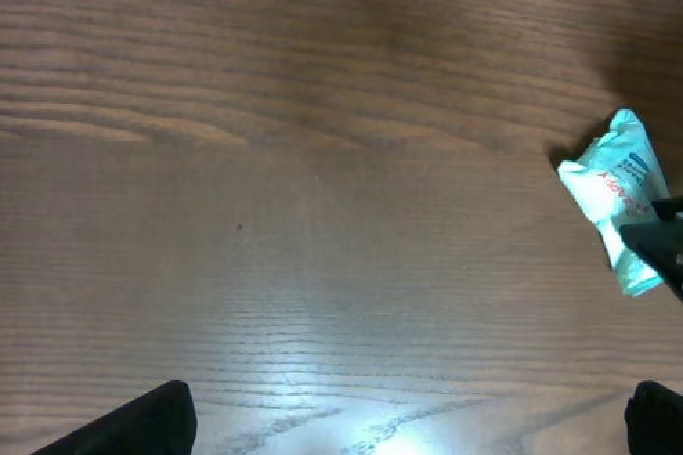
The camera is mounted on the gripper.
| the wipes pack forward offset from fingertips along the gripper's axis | 0.224 metres |
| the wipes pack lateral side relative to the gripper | right |
